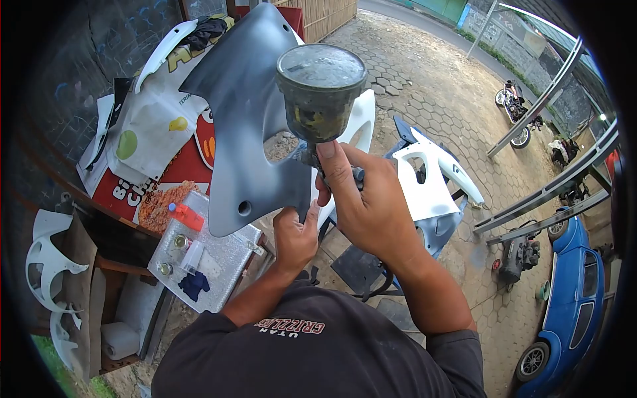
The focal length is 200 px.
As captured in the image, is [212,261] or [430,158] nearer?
[212,261]

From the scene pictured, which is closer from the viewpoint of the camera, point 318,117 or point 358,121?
point 318,117

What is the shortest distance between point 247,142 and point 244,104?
0.05m

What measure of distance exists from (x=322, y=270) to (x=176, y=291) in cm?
109.4

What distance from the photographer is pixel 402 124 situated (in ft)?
3.66

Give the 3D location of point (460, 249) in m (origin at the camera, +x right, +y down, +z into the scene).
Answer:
(1.453, 0.425, 1.658)

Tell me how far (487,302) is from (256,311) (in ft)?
7.54

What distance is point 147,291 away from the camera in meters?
1.11

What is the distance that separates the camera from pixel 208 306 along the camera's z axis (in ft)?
2.44

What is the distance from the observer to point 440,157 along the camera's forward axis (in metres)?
0.96

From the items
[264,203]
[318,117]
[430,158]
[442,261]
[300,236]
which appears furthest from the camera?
[442,261]

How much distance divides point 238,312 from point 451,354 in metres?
0.41

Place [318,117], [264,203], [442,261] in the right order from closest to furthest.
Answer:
[318,117] → [264,203] → [442,261]

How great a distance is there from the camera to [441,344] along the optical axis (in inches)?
8.74

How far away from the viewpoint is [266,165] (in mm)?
279

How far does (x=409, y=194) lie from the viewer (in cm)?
93.6

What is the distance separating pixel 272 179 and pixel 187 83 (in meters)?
0.20

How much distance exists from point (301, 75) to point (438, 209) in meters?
1.01

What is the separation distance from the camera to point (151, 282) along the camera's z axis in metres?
1.14

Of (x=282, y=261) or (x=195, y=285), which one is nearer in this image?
(x=282, y=261)

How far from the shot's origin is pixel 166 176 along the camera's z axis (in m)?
0.89

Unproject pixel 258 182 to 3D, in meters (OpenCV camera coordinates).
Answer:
(-0.081, -0.034, 0.276)

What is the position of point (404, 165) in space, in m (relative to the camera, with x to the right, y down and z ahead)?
(0.458, -0.216, 0.982)
